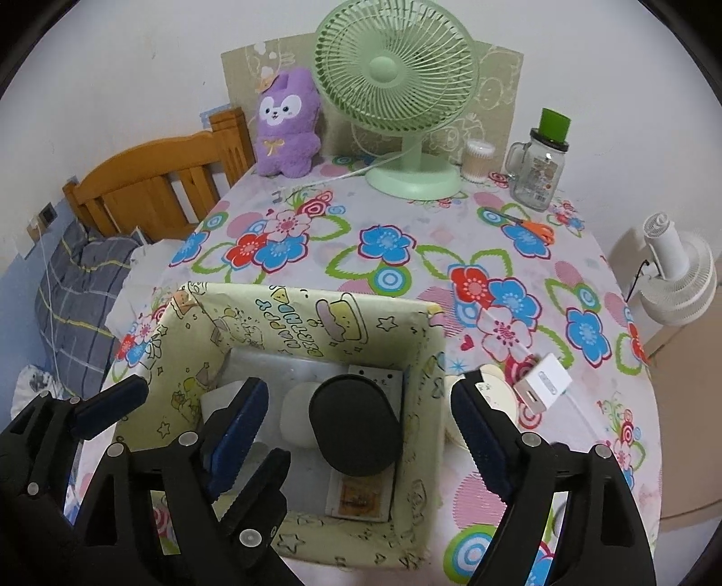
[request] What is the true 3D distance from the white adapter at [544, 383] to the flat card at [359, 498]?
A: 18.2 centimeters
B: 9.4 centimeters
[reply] A
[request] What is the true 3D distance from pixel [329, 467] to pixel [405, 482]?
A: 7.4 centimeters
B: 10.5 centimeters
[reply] A
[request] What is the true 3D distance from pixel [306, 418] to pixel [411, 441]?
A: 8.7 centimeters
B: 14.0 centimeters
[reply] A
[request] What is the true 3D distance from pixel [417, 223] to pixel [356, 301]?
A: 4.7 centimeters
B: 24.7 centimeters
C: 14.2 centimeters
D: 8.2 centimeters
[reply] B
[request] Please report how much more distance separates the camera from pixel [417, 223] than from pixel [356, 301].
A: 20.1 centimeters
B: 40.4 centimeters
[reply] A
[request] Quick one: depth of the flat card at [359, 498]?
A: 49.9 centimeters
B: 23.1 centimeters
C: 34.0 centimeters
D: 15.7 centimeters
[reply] D
